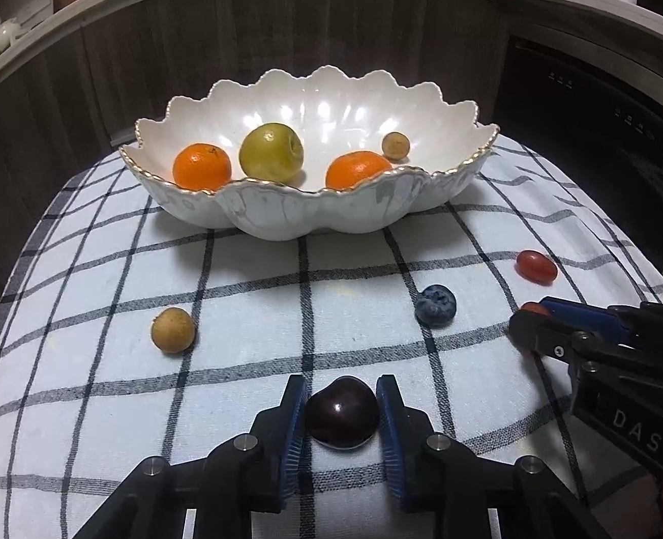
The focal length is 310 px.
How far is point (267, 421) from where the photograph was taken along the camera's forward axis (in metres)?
0.085

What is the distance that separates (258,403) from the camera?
4.88 inches

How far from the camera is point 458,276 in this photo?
0.582 ft

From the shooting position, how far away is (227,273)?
0.181m

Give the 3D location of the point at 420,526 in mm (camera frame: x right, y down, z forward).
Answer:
(33, 95, 85)

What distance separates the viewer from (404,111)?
28.8cm

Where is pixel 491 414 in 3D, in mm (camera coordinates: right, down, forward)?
(73, 64, 116)

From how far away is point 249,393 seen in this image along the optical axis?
12.7 cm

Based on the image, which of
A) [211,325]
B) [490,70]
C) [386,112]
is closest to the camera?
[211,325]

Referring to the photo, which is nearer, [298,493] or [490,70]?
[298,493]

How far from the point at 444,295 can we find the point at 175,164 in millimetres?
201

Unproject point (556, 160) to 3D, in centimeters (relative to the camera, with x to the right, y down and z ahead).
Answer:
(48.8, -25.7, 52.6)

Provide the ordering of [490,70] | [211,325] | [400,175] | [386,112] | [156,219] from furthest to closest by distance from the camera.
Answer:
[490,70] > [386,112] > [156,219] > [211,325] > [400,175]

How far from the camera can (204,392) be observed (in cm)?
12.7

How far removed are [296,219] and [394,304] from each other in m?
0.068

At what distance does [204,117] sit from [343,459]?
0.314m

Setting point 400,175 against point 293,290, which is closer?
point 400,175

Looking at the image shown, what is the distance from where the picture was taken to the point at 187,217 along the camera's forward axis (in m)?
0.161

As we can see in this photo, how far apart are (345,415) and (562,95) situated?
0.724 meters

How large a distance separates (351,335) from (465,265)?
0.090 metres

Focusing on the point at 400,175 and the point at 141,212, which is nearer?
the point at 400,175

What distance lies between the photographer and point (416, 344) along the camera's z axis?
0.145 metres

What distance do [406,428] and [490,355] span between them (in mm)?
82
